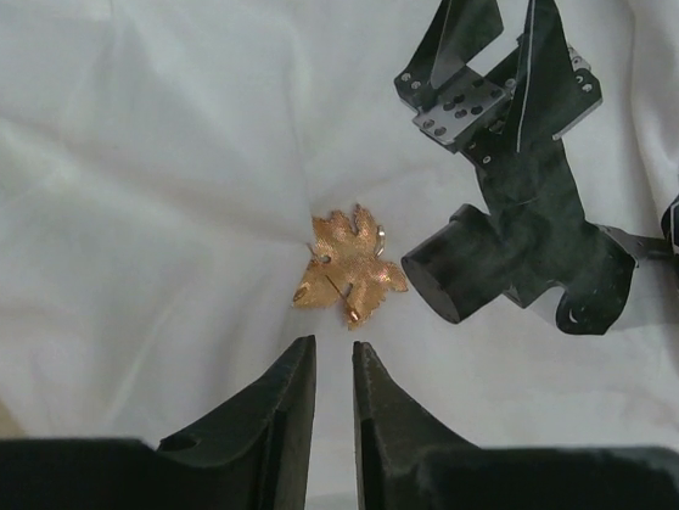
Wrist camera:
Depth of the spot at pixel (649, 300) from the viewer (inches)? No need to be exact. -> 7
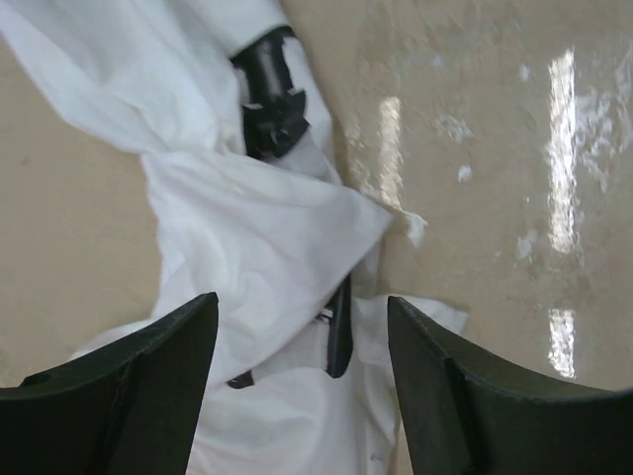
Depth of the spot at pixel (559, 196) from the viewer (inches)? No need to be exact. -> 9
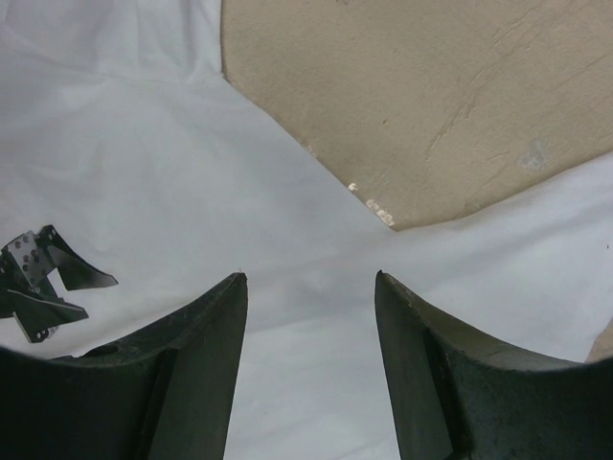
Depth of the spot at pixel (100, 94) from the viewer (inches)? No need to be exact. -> 8
